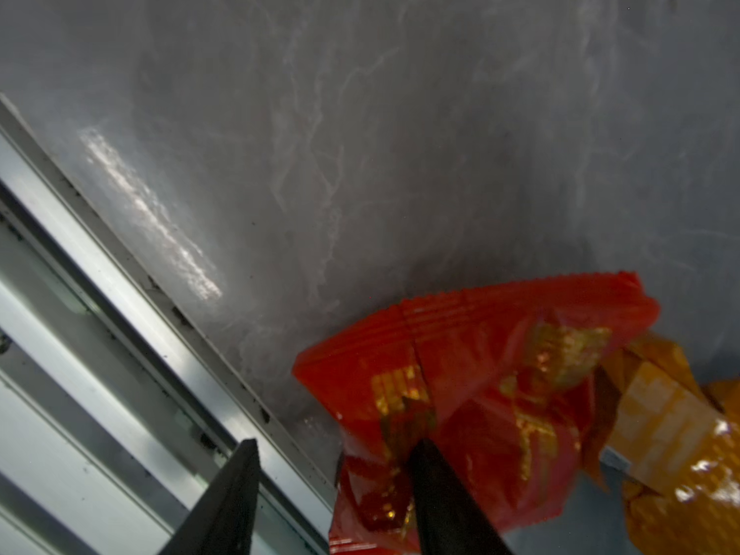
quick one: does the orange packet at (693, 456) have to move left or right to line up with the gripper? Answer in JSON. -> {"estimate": "left"}
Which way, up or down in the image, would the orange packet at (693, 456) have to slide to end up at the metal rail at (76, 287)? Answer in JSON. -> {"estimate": "up"}
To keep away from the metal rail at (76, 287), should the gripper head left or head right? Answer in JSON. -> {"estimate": "right"}
